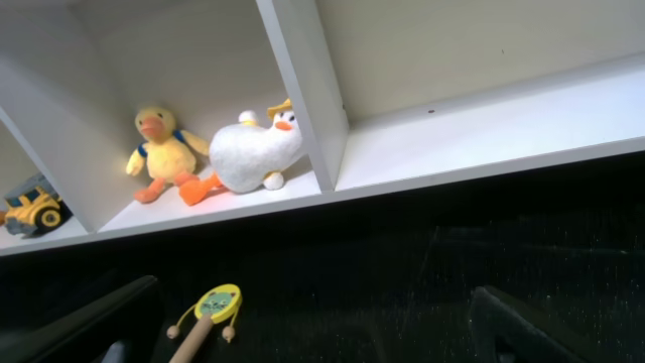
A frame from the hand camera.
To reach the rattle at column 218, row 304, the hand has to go left.
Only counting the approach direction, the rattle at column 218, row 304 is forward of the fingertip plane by 6.6 in.
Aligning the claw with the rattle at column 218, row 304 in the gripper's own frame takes 4.4 in to the left and 7.8 in down.
